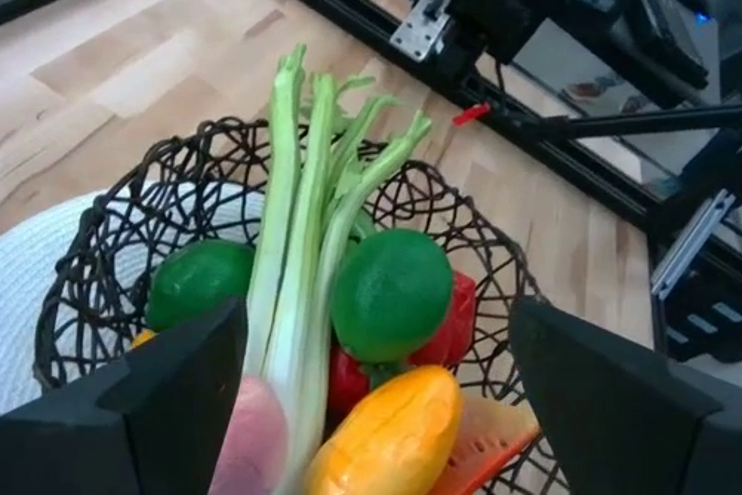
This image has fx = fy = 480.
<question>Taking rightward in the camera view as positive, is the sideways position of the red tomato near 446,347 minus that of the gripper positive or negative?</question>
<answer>positive</answer>
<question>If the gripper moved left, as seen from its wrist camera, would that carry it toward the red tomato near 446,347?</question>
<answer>no</answer>
